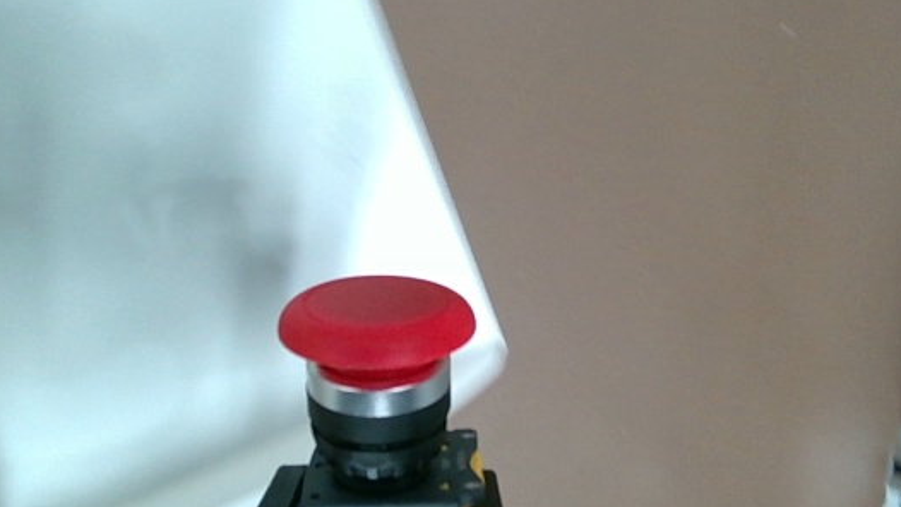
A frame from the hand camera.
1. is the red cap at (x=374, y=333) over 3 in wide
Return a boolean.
false
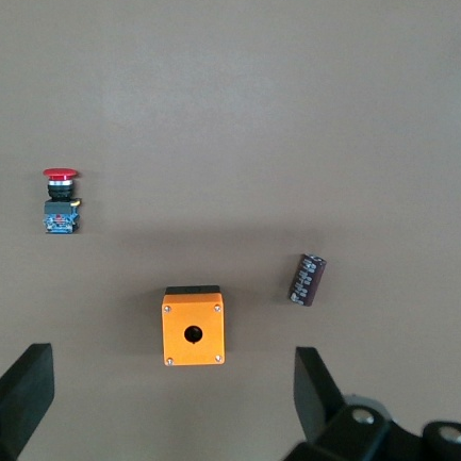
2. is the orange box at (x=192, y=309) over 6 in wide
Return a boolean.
false
